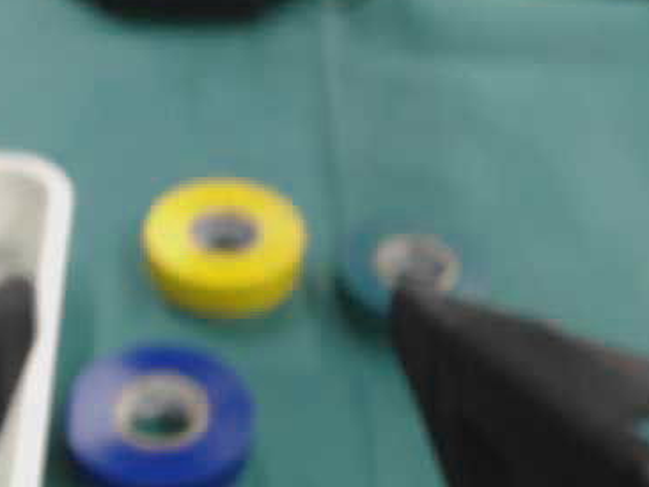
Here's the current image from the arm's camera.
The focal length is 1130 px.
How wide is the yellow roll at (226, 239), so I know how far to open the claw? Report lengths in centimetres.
About 7.2 centimetres
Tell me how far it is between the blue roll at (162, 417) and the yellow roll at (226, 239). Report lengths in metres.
About 0.103 metres
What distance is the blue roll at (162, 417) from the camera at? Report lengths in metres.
About 0.463 metres
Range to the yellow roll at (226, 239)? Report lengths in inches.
About 20.8 inches
